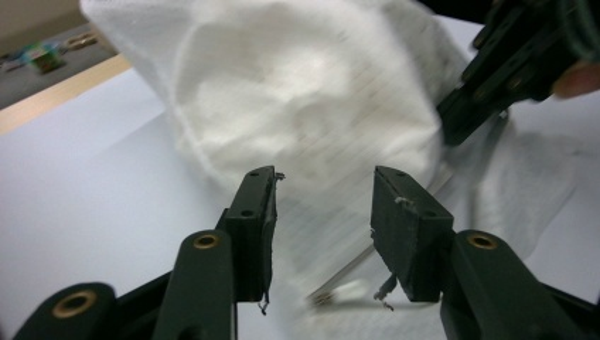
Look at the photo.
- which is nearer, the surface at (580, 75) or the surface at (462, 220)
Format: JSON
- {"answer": "surface at (580, 75)"}
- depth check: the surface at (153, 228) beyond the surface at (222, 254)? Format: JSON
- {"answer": true}
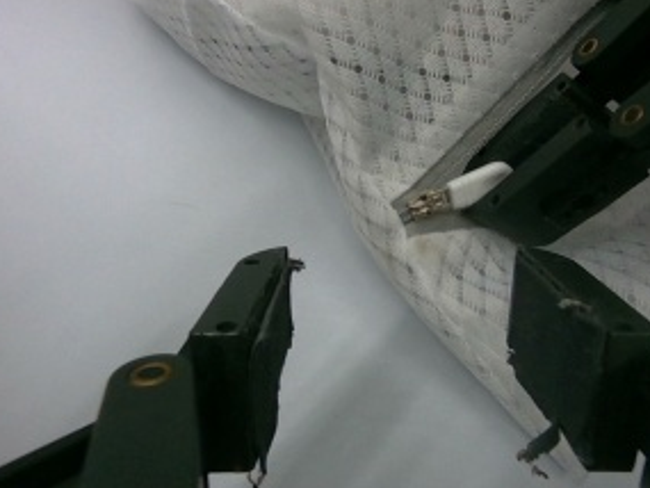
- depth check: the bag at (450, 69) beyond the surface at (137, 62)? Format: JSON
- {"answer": false}
